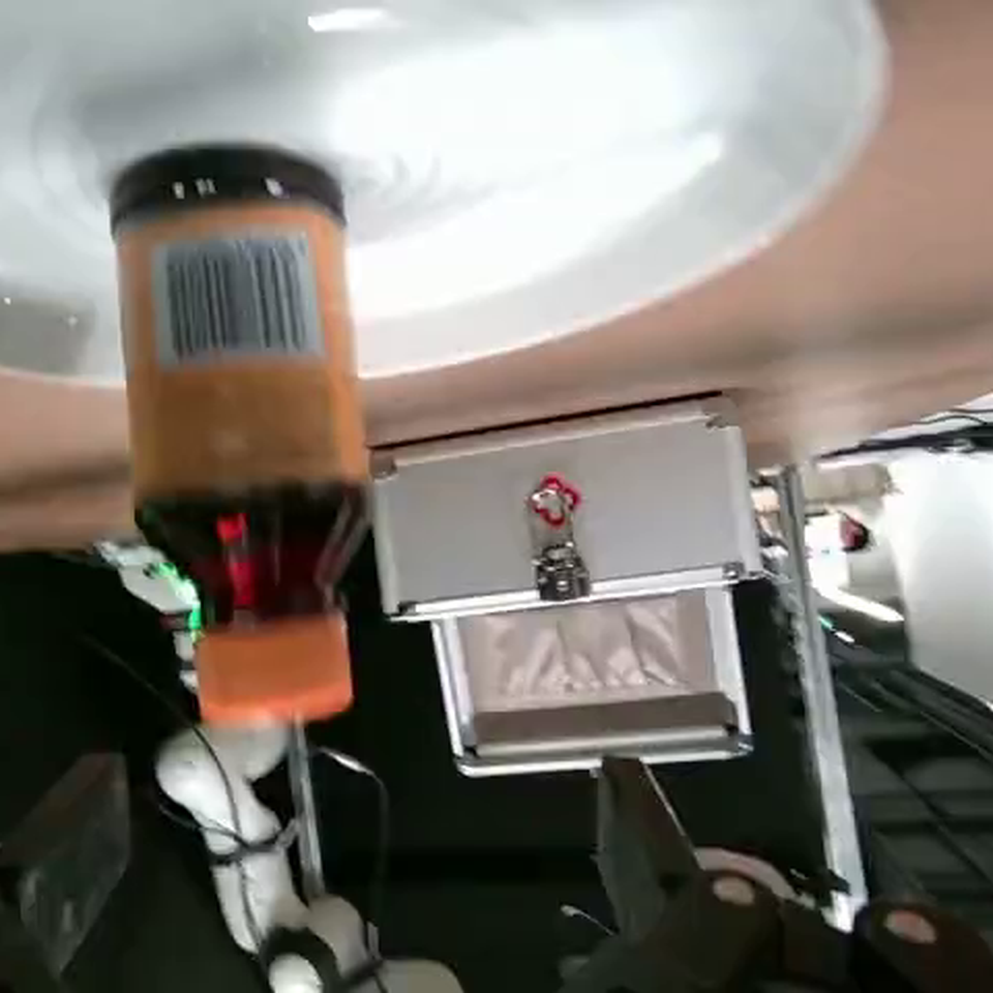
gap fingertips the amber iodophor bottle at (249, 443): 68 mm
